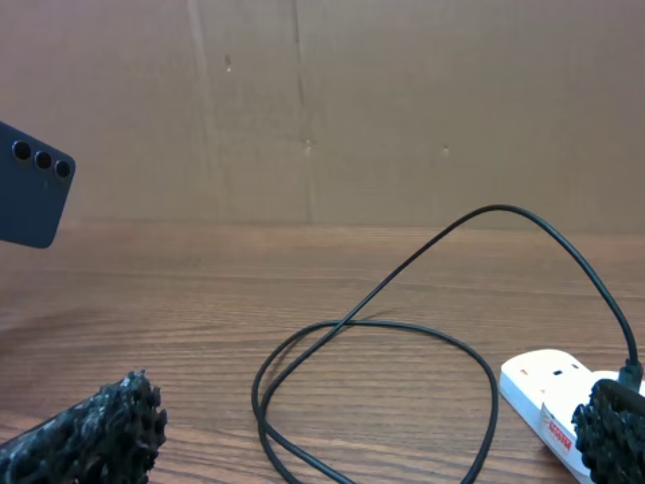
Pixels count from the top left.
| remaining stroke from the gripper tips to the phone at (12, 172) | 21.2cm |
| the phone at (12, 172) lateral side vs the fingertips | left |
